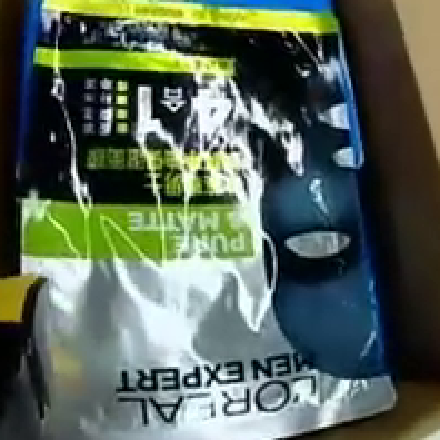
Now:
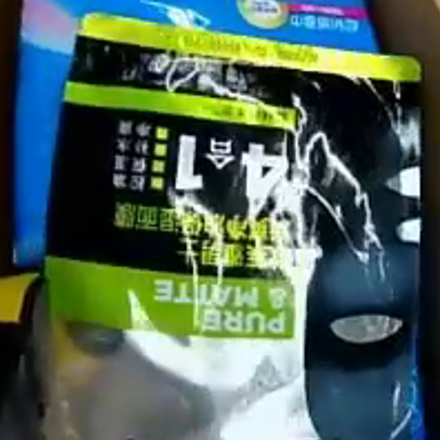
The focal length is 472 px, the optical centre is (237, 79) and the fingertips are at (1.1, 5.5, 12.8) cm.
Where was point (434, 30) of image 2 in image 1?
[384, 5]
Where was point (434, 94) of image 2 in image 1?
[383, 58]
